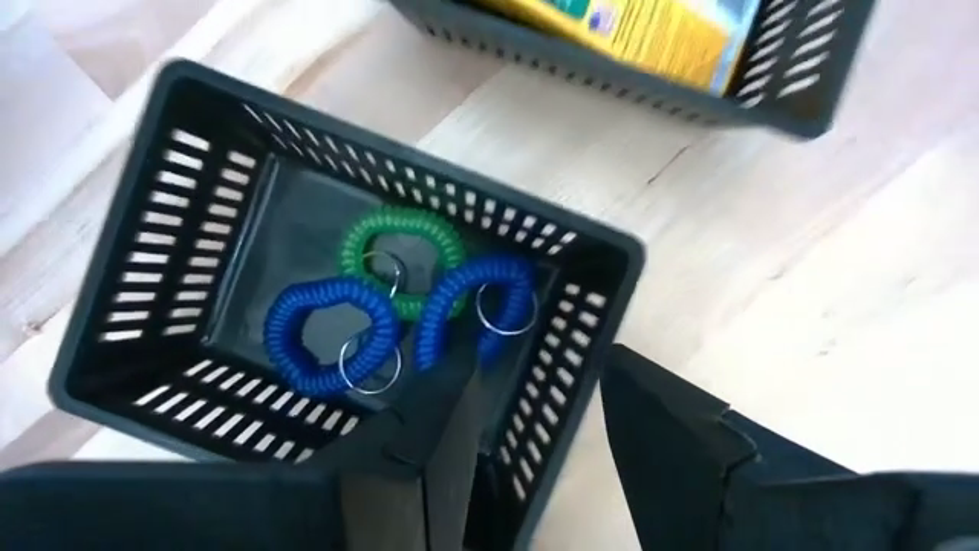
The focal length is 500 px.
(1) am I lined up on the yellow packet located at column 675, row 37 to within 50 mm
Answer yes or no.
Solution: no
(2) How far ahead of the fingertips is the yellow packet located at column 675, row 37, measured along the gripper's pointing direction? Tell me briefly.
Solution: Estimated 97 mm.
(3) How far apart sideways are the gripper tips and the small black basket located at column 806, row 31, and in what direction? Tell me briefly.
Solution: Roughly 94 mm to the right.
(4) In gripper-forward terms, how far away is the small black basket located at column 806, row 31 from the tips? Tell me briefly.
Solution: Something like 86 mm.
